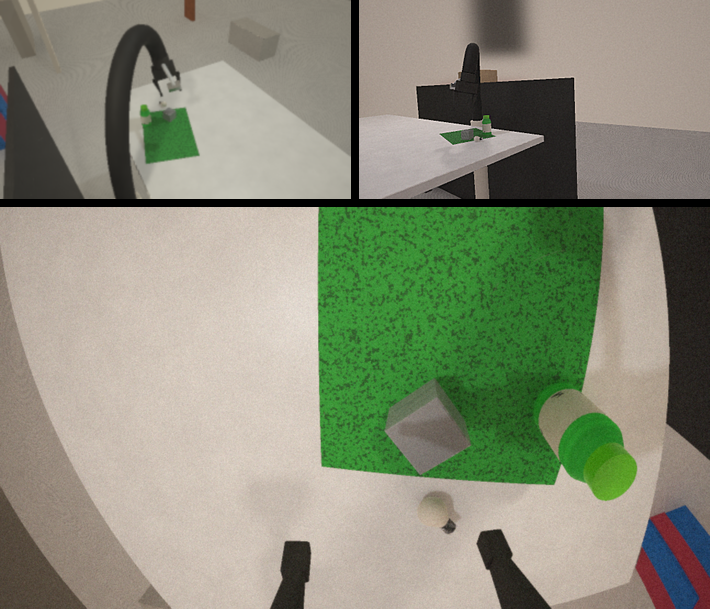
- Let me know the depth of the cube located at (427, 428). Use inches.
- About 8.3 inches from the camera.
- How far from the camera would you say the bulb located at (435, 514) is? Use inches.
- About 10.2 inches from the camera.
- Which is at less depth: the point at (254, 544) or the bottle located at (585, 440)?
- The bottle located at (585, 440) is closer to the camera.
- How far from the camera would you say the point at (214, 421) is? Use inches.
- It's 11.4 inches away.
